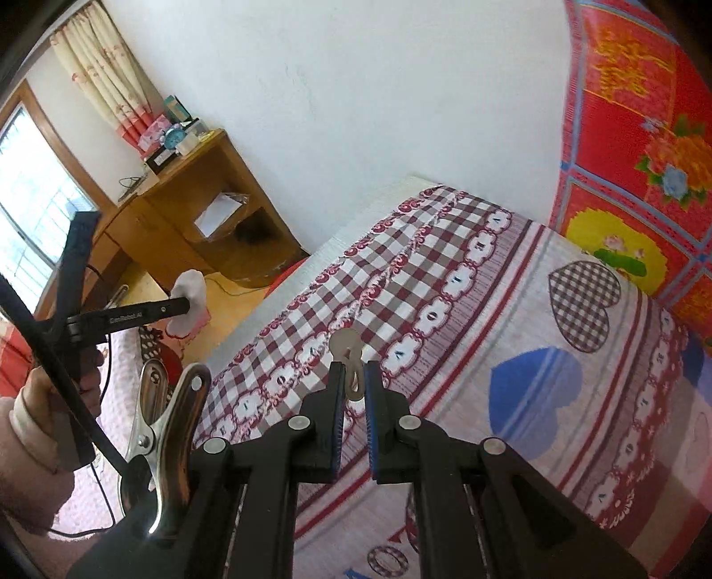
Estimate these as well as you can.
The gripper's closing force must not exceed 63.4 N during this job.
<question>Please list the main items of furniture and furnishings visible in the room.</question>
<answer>Wooden cabinet, curtain, patterned sheet, floral cover</answer>
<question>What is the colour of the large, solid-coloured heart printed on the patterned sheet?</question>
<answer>Blue</answer>
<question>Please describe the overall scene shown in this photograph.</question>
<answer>The photograph shows a room in which a black two-jawed gripper is held over a patterned fabric surface beside a plain wall. A wooden cabinet with assorted items on top stands near a window with a curtain. At the left, a person's hand holds another black device.</answer>
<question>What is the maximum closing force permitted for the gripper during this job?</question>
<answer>63.4 N</answer>
<question>please estimate depth for point x=200, y=333
Use centimetres. Just the number.</question>
<answer>147.0</answer>
<question>From the camera, how far is point x=238, y=221 in centimetres? Just the number.</question>
<answer>106.3</answer>
